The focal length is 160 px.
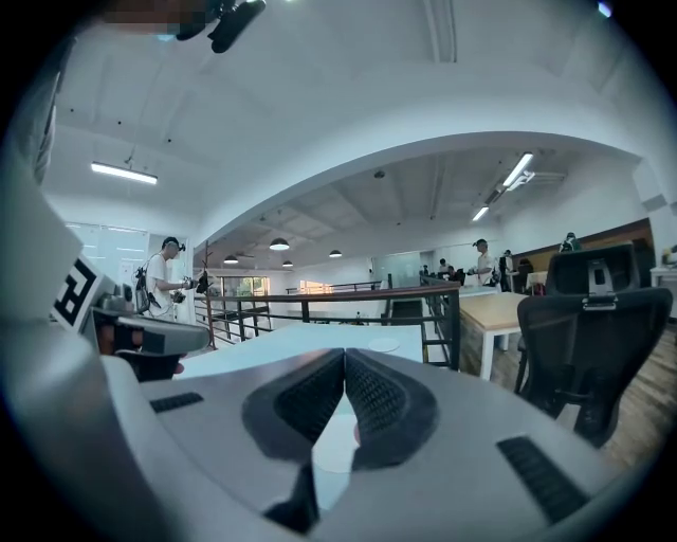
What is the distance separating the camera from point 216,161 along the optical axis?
230.1 cm

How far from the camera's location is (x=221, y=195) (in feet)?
7.97

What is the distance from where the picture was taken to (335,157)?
134.0 centimetres

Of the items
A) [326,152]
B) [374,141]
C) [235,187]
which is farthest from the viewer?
[235,187]

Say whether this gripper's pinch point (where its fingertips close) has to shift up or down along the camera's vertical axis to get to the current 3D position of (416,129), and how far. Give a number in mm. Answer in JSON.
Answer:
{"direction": "up", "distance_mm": 1229}

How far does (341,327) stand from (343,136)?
178.2cm

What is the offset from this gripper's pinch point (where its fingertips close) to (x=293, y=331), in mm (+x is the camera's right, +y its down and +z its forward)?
(-362, 400, 955)

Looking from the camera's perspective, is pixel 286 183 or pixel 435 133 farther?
pixel 286 183

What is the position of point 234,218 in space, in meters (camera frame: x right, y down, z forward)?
(-1.677, -0.755, 2.063)

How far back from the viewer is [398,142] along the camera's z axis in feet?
3.56

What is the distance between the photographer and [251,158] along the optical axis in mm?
2031

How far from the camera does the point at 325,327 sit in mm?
1135

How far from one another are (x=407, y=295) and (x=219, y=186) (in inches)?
149.50

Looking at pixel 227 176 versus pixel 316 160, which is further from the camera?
pixel 227 176

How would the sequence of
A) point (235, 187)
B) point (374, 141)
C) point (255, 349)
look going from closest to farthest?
point (255, 349) → point (374, 141) → point (235, 187)

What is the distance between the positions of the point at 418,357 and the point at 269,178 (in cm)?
231.1

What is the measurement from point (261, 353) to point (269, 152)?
2.45 meters

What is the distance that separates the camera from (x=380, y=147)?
3.778ft

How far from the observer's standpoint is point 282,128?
174.2 centimetres

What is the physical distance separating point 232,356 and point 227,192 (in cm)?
289.1

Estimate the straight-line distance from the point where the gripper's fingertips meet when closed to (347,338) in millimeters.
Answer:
852

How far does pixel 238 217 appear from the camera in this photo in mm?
2013

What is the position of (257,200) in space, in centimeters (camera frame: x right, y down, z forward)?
(-113.3, -87.9, 181.4)

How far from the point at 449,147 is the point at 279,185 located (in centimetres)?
176.7

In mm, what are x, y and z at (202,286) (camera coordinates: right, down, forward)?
(-1710, 214, 1525)

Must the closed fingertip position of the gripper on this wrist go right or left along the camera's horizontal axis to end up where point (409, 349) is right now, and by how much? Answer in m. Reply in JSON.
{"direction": "right", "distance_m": 0.295}

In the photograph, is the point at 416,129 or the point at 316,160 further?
the point at 316,160
